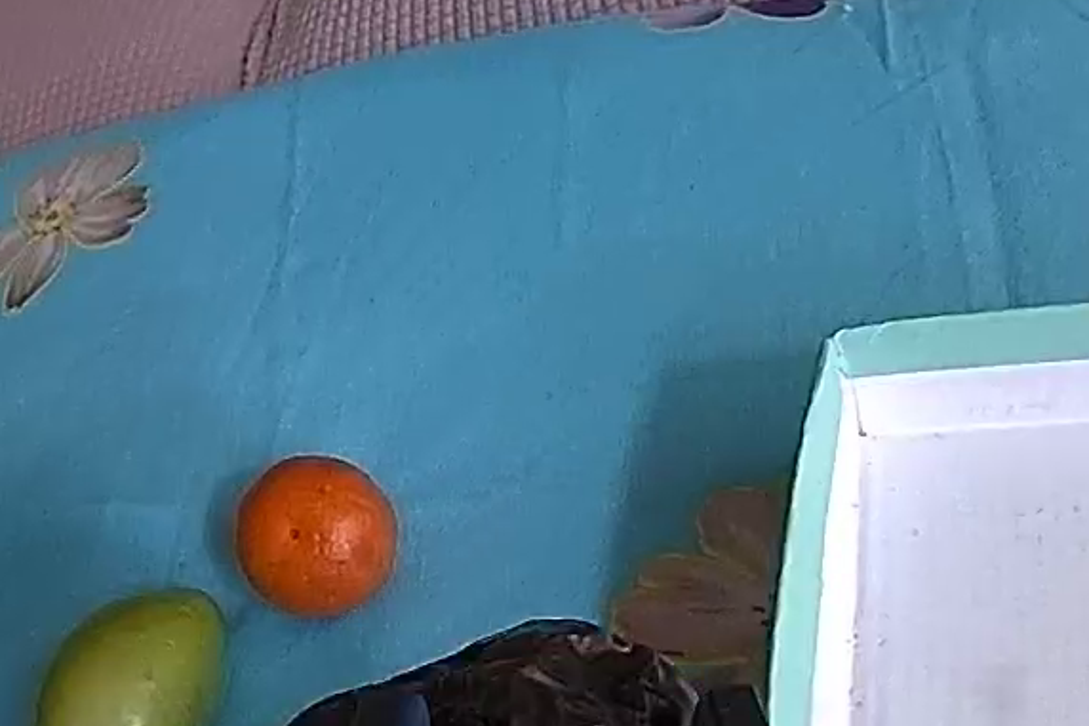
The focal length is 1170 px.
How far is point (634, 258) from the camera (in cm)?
28.9
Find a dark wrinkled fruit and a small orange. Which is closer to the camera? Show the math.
Dark wrinkled fruit: pixel (556, 723), depth ≈ 11.9 cm
Small orange: pixel (315, 524), depth ≈ 24.3 cm
Depths: 11.9 < 24.3
Closer to the camera: dark wrinkled fruit
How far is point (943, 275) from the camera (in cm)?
25.3
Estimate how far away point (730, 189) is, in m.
0.29
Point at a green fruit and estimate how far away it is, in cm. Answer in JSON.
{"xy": [134, 688], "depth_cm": 23.0}
